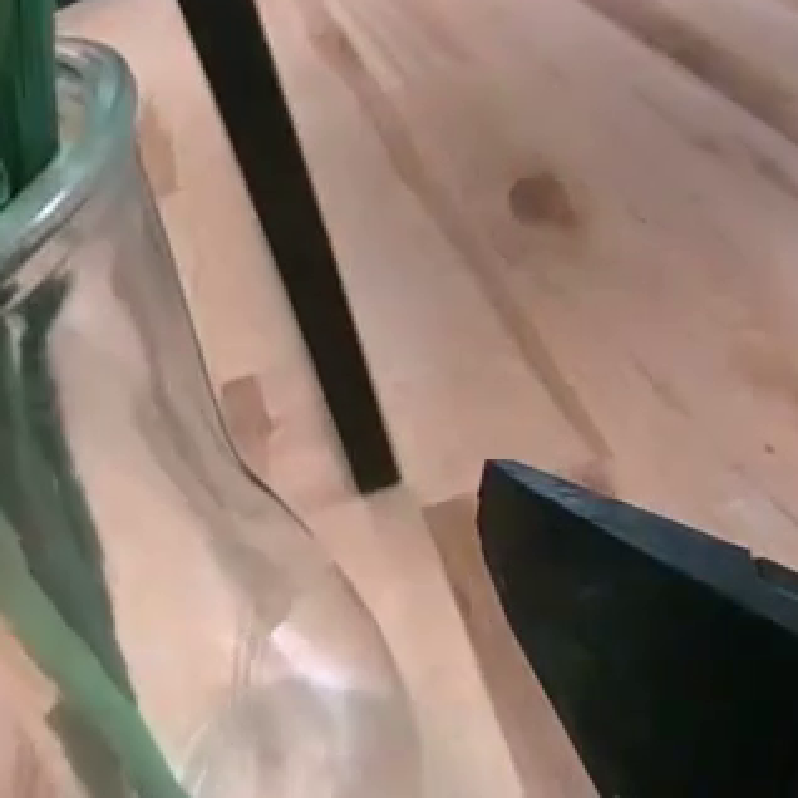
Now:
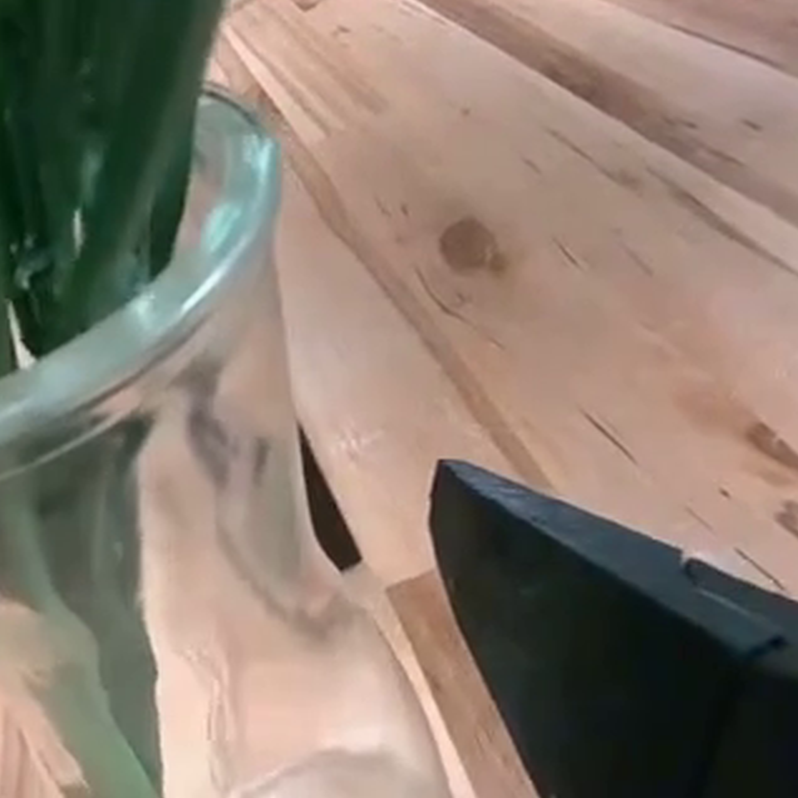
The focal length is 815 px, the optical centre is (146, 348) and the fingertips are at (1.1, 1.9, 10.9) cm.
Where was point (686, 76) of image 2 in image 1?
[789, 48]
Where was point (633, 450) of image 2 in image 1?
[684, 404]
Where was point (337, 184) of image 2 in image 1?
[412, 133]
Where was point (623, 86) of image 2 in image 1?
[721, 54]
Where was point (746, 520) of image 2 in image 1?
[789, 478]
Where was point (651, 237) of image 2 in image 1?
[728, 202]
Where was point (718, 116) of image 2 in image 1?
out of view
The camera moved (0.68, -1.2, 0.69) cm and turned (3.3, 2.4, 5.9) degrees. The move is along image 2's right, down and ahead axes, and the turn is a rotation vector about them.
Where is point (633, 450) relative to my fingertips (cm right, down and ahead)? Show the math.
In image 1: (684, 404)
Lens distortion: small
Without the rotation = (684, 404) rotated by (-3.3, -2.4, -5.9) degrees = (643, 396)
Disparity in y = 396 − 450 = -54 px
Pixels from centre = 396 − 348 = 48 px
Depth = (focal length × move down − pixels from centre × move ahead) / disparity = (815 × (-1.2) − 48 × 0.69) / (-54) = (-978 − 33.12) / (-54) = -1011.12 / (-54) = 18.7 cm
Right of the camera = (x − centre x) × depth / focal length = (633 − 146) × 18.7 / 815 = 11.2 cm
Down from the camera = (y − centre y) × depth / focal length = (450 − 348) × 18.7 / 815 = 2.3 cm
From the fingertips = (right, down, depth) − fingertips = (11.2, 2.3, 18.7) − (1.1, 1.9, 10.9) = (10.1, 0.4, 7.8) cm
If I closed now, would that point be between the fingertips? no
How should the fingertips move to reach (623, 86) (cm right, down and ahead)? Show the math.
In image 1: (721, 54)
Lens distortion: small, but the shift is too small to rely on once the turn is undone
Depth ≈ 28.7 cm
Right of the camera ≈ 17.0 cm
Down from the camera ≈ -9.3 cm
From the fingertips = (right, down, depth) − fingertips = (17.0, -9.3, 28.7) − (1.1, 1.9, 10.9) = (15.9, -11.2, 17.8) cm
If I closed now, would that point be between the fingertips? no
